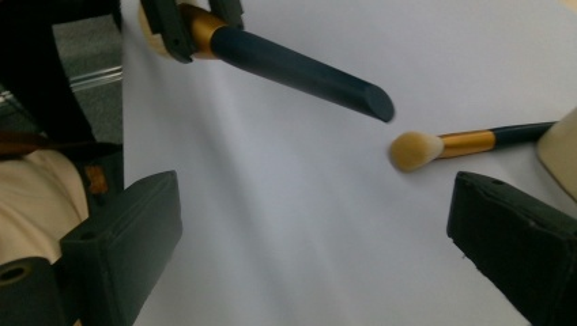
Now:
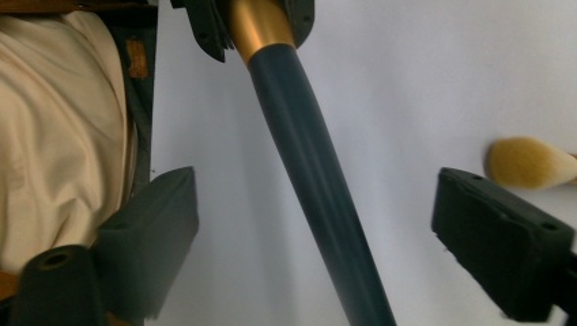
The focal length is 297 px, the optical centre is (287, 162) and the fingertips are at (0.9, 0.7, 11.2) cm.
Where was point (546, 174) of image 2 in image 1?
[425, 155]
